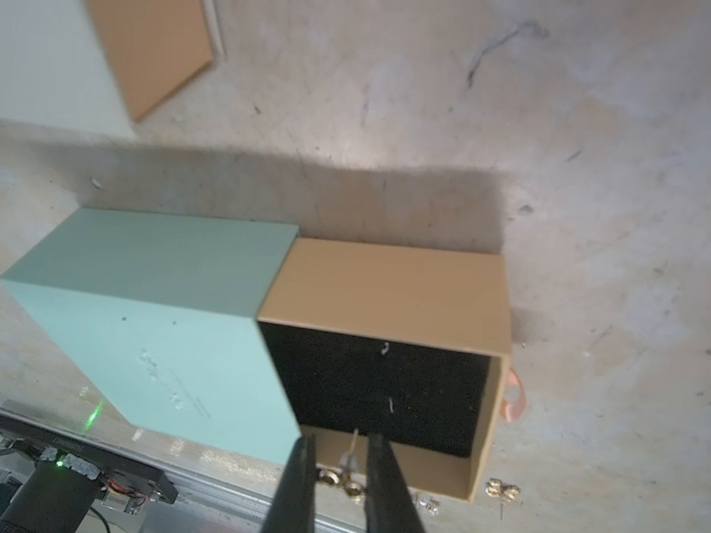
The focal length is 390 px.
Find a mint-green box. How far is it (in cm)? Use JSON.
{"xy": [143, 290], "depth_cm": 11.5}
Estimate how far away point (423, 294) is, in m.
0.11
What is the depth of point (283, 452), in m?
0.14
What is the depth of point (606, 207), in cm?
9.9
